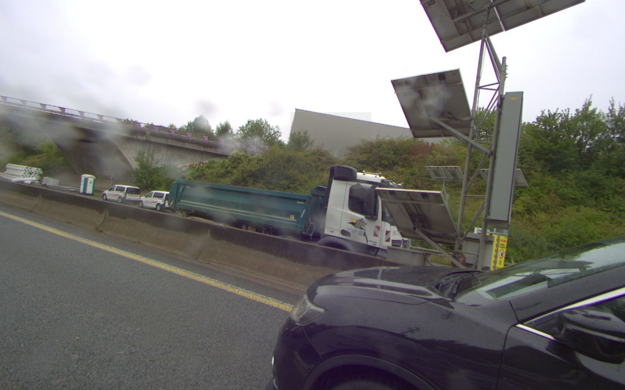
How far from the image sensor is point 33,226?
29.1 feet

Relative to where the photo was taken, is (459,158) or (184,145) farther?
(184,145)

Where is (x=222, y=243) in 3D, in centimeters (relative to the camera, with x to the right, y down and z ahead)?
(-190, 98, 740)

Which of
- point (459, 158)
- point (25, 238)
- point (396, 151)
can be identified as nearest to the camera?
point (25, 238)

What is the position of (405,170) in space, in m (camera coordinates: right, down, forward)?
(9.83, -2.54, 37.22)

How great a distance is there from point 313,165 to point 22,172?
132 feet

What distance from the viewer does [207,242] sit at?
7646 millimetres

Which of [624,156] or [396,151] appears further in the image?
[396,151]

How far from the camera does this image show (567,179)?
94.8 feet

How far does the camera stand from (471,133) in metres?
6.55

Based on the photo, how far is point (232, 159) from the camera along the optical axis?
4590 cm

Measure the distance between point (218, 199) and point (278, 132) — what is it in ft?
180

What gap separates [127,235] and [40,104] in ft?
165

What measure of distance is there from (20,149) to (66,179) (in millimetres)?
25497

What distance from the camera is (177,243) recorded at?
26.3 ft

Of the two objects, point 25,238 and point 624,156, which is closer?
point 25,238

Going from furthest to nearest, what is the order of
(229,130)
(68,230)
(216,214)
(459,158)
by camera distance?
(229,130)
(459,158)
(216,214)
(68,230)

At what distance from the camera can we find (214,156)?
49.4m

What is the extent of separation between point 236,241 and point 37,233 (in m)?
4.86

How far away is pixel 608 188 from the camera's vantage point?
87.8ft

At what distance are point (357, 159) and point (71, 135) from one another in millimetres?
40901

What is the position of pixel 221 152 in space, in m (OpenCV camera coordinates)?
(-12.53, -5.63, 48.43)

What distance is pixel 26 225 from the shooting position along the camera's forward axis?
8993 mm
